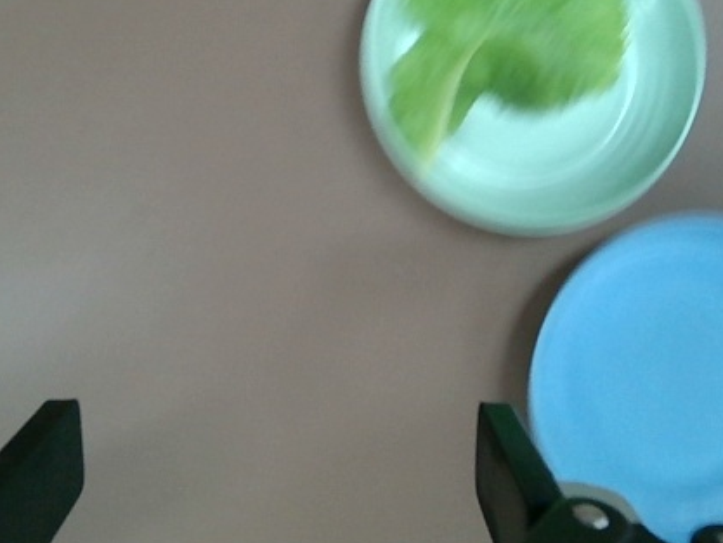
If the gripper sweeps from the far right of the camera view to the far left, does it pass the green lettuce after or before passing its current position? before
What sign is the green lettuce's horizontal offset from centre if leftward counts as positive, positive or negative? negative
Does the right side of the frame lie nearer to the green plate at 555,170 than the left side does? yes
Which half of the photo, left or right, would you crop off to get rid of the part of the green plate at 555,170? right
